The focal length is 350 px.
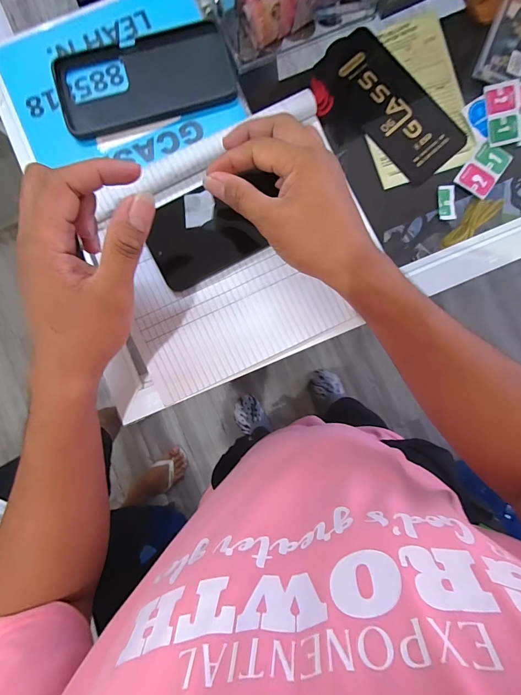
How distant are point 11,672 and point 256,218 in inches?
13.81

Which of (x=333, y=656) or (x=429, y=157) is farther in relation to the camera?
(x=429, y=157)

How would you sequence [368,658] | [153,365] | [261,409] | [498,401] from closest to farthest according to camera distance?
[368,658]
[498,401]
[153,365]
[261,409]

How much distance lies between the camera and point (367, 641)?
155mm

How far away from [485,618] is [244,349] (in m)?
0.241

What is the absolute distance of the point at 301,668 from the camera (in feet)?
0.508

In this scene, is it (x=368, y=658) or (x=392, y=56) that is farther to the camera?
(x=392, y=56)

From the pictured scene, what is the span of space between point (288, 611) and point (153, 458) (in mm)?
1279

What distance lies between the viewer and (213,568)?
0.720 feet

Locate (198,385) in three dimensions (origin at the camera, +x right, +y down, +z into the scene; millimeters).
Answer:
(-59, 36, 329)

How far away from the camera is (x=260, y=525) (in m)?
0.254

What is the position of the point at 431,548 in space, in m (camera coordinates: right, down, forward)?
(0.092, 0.109, 0.188)

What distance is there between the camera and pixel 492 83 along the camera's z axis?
0.334 metres

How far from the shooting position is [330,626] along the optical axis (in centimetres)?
16.4

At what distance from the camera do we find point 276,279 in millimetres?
334

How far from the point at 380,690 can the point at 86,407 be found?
0.767 ft

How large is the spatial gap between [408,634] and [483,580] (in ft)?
0.155

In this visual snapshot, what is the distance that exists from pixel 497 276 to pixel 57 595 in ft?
5.263

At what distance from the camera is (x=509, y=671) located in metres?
0.135

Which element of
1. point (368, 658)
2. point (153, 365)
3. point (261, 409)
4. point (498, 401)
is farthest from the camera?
point (261, 409)

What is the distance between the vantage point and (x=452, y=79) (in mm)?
344

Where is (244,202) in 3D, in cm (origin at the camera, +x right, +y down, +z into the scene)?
(-1.2, -10.7, 25.8)

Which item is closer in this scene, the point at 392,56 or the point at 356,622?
the point at 356,622
